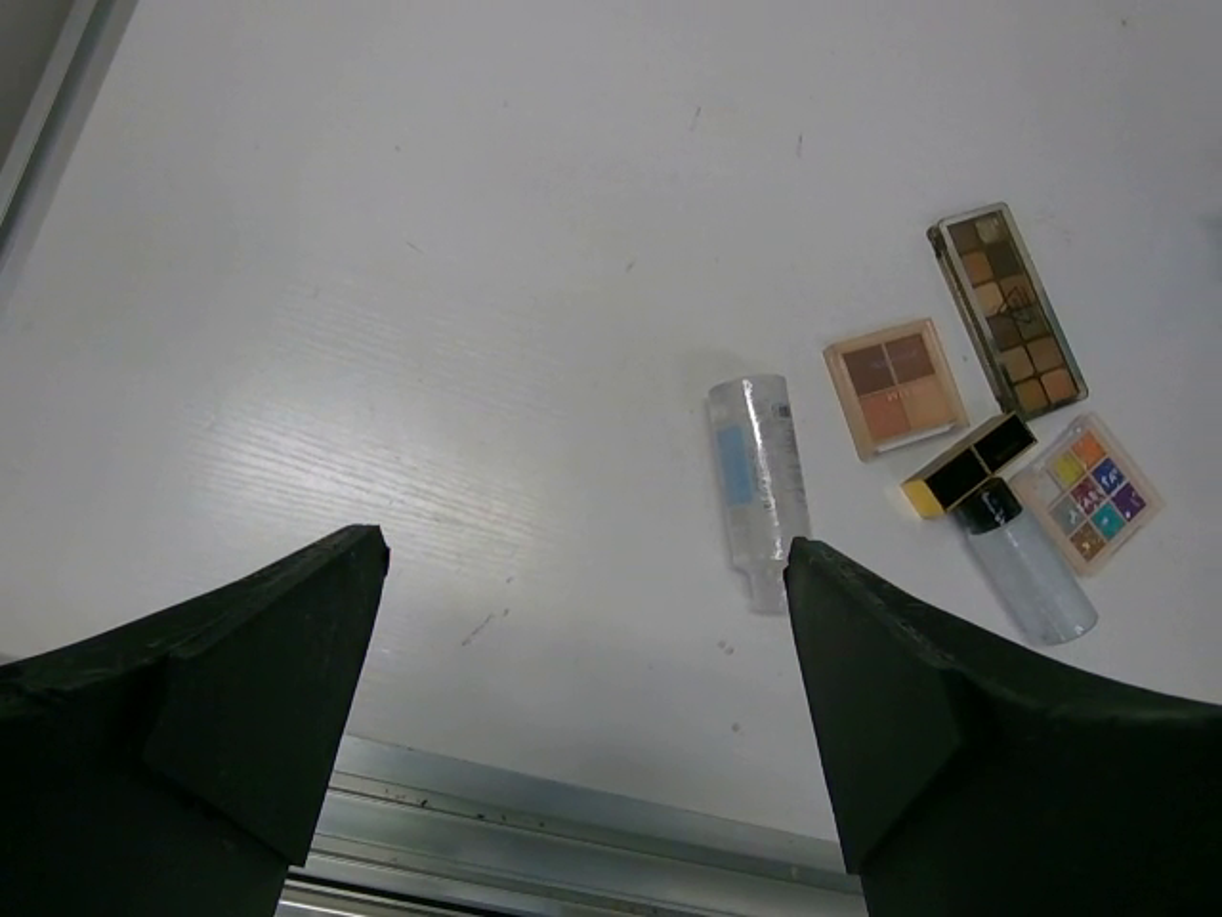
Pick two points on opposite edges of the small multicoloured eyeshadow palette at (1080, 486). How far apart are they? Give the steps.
Physical span ≈ 7.1 cm
Opposite edges: (1050, 448), (1125, 542)
Apparent span = √((1125 - 1050)² + (542 - 448)²) = 120 px
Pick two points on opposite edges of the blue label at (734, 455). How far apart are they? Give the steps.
Physical span ≈ 3.9 cm
Opposite edges: (730, 427), (741, 502)
Apparent span = √((741 - 730)² + (502 - 427)²) = 76 px
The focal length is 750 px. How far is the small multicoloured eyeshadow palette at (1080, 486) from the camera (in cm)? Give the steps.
Distance from the camera = focal length · physical span / apparent span = 750 · 7.1 / 120 = 44.4 cm
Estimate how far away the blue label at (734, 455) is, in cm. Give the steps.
Distance from the camera = focal length · physical span / apparent span = 750 · 3.9 / 76 = 38.5 cm
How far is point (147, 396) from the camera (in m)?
0.363
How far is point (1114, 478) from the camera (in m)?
0.441
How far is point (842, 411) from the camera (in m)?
0.419
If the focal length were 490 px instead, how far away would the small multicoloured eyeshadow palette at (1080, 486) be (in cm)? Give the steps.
Distance from the camera = focal length · physical span / apparent span = 490 · 7.1 / 120 = 29.0 cm
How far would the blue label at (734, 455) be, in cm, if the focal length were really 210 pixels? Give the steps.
Distance from the camera = focal length · physical span / apparent span = 210 · 3.9 / 76 = 10.8 cm
